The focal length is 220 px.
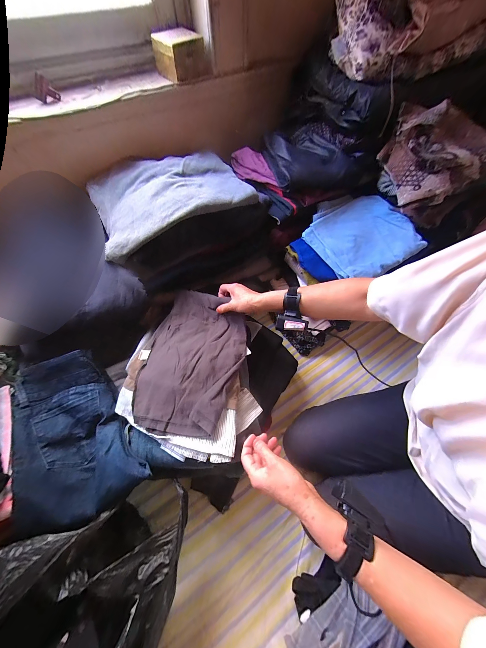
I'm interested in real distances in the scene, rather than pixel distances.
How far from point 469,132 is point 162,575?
126.9cm

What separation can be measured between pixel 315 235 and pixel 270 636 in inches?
36.60

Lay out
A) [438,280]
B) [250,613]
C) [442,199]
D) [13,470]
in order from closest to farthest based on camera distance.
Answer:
[438,280] < [13,470] < [250,613] < [442,199]

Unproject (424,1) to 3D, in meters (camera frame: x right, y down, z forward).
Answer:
(0.415, -0.738, 0.506)

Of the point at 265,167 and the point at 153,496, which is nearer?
the point at 153,496

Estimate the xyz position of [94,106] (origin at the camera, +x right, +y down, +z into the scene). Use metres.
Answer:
(-0.361, -0.529, 0.538)

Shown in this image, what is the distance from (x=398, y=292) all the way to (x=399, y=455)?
37.8cm

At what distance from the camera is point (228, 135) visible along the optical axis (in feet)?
2.66

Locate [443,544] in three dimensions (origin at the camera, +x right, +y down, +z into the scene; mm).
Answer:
(360, 398, 398)

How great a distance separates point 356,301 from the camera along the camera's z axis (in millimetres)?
427

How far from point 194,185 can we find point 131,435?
62.9 cm

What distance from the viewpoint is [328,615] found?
44.1 cm

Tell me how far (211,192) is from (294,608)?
985 millimetres

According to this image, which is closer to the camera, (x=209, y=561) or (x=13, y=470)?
(x=13, y=470)

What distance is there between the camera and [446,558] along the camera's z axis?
39.3 cm

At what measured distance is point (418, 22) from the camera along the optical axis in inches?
20.74

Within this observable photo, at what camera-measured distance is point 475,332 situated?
0.25 m

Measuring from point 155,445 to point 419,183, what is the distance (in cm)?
91.4

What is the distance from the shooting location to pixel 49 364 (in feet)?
1.61

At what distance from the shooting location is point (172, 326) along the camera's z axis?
569mm

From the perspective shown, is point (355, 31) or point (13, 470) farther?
point (355, 31)

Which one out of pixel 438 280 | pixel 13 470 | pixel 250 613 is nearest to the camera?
pixel 438 280

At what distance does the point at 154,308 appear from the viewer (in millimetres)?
650
